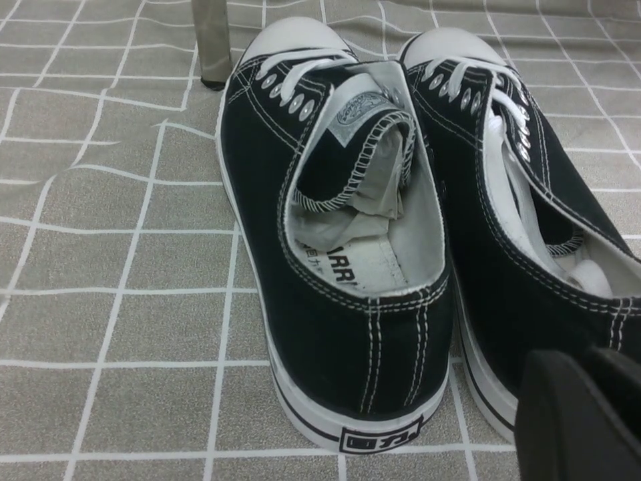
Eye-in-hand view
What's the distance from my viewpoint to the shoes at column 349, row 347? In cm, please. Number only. 18.5
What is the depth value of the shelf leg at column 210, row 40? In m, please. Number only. 0.384
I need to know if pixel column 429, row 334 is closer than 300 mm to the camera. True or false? True.
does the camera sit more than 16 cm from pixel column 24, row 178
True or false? True.
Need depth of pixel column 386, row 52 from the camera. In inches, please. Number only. 17.8
